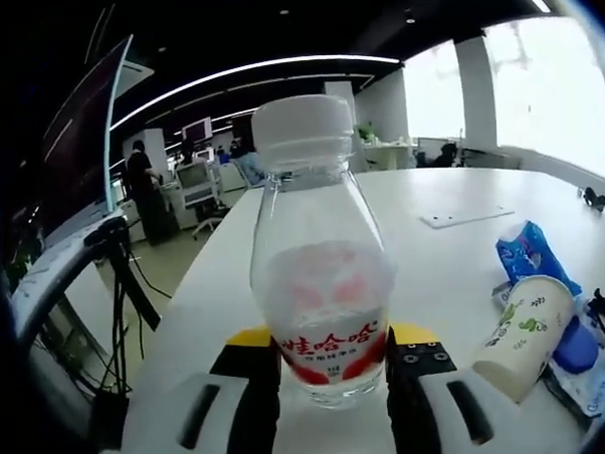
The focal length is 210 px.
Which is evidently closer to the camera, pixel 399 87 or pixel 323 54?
pixel 323 54

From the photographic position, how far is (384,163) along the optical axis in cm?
390.6

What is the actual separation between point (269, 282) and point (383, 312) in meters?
0.04

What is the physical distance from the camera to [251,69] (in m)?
3.63

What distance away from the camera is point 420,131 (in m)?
3.36

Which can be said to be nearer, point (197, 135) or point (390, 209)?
point (390, 209)

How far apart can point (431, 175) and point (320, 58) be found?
4.02 meters

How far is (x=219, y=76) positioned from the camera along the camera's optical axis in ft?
11.61

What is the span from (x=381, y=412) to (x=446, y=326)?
0.10 meters

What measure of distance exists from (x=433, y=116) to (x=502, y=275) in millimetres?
3950

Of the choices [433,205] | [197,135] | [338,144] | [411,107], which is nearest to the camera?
[338,144]

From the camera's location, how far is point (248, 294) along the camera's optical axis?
0.850 feet

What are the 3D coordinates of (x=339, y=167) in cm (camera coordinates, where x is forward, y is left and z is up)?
(6.7, -1.2, 2.0)

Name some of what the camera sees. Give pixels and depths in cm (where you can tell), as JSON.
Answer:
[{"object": "white table", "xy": [436, 261], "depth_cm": 24.7}, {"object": "flat white sheet", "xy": [466, 217], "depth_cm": 35.0}, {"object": "monitor", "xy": [79, 151]}, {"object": "clear plastic bottle", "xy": [321, 291]}, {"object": "paper cup", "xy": [522, 336]}]

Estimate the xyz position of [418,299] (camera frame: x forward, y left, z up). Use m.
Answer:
(0.196, -0.125, -0.079)

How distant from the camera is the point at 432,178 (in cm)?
68.9

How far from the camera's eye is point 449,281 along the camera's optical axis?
0.675 feet

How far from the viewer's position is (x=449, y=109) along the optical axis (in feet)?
8.01
